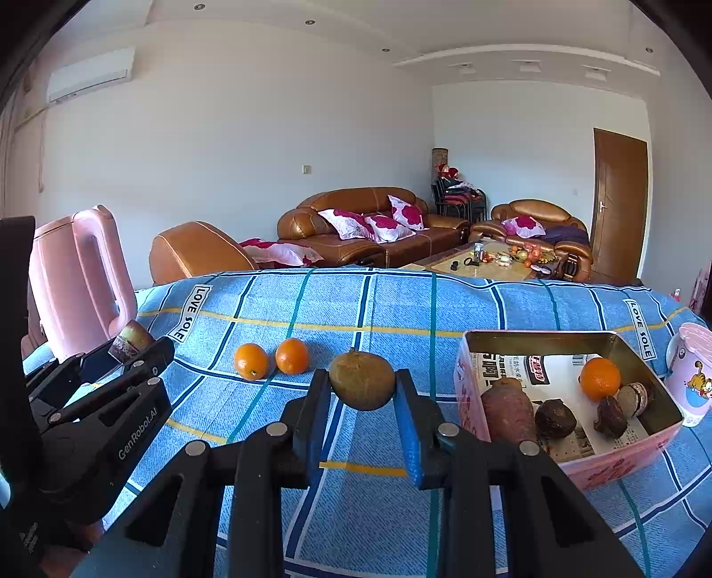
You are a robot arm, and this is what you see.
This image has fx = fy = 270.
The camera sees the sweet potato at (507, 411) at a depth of 0.14 metres.
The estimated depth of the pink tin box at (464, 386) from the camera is 0.20 metres.
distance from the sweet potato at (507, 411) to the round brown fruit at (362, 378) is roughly 0.10 metres
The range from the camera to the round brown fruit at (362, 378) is 0.11 metres.
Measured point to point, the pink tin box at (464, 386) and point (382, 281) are 0.16 metres apart.
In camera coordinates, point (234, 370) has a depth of 0.27 metres.
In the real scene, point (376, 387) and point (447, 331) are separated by 0.19 metres, point to point.
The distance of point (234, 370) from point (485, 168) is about 4.34 metres.
